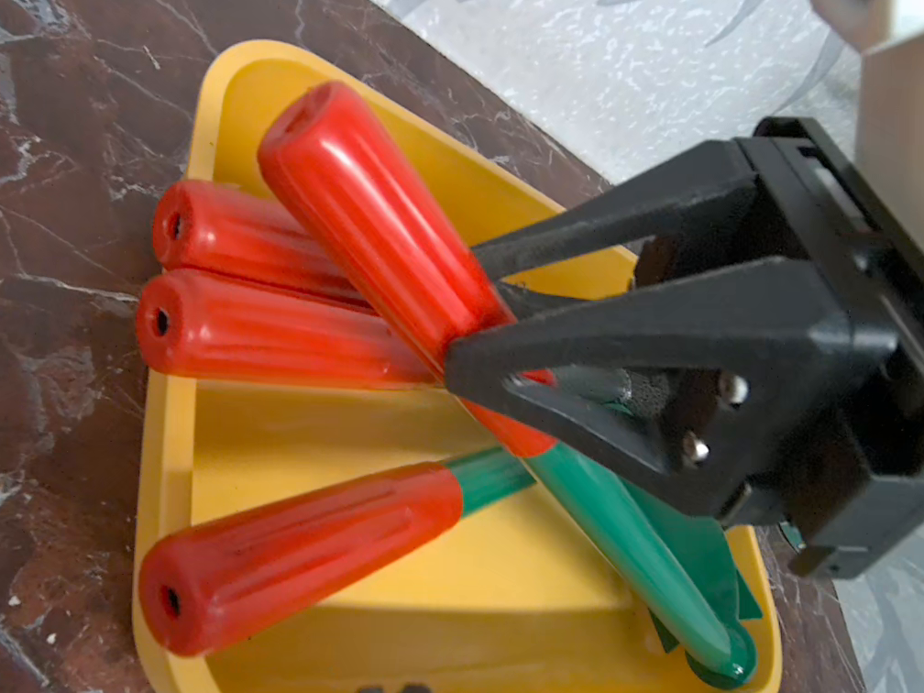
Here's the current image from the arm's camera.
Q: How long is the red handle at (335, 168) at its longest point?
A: 6.0 cm
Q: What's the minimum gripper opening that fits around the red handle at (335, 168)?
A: 2.5 cm
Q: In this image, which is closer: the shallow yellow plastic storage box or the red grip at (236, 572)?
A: The red grip
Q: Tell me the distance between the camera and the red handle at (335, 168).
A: 12.2 cm
